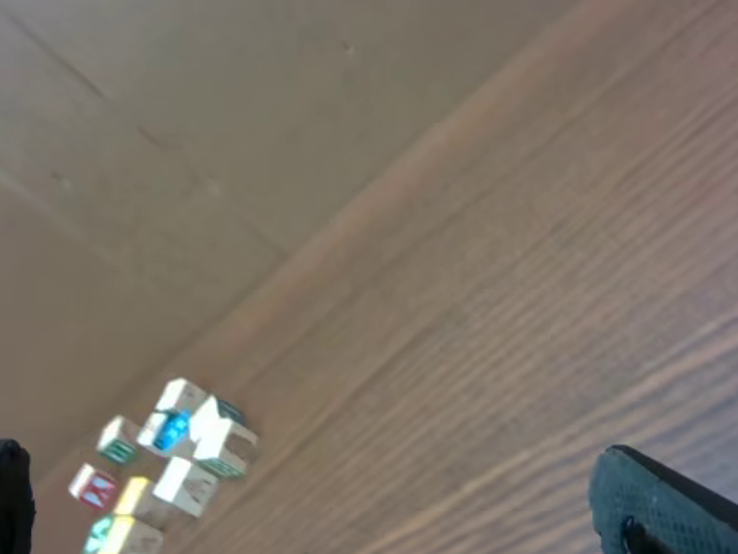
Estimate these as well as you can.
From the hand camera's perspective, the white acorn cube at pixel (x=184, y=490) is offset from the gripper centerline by 0.25m down.
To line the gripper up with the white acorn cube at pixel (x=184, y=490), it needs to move 0.10m to the left.
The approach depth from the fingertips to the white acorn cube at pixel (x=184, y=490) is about 0.23m.
